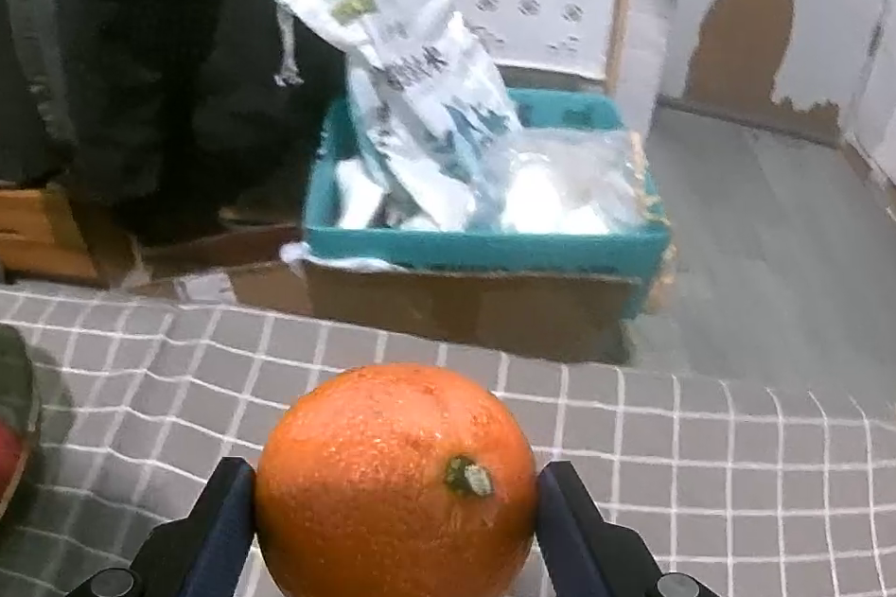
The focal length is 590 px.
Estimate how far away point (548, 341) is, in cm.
62.4
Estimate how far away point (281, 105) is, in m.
0.60
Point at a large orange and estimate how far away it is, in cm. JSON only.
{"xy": [395, 481], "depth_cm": 9.9}
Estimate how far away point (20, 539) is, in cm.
29.5
